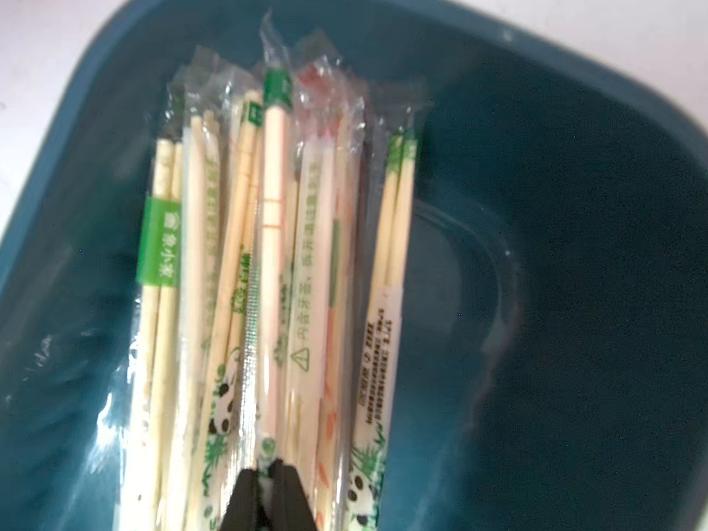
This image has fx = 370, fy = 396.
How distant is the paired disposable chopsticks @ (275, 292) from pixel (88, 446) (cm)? 10.4 cm.
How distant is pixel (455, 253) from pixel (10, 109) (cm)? 18.6 cm.
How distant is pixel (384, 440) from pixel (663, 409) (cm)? 6.8 cm.
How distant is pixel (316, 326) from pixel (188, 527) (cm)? 7.0 cm.
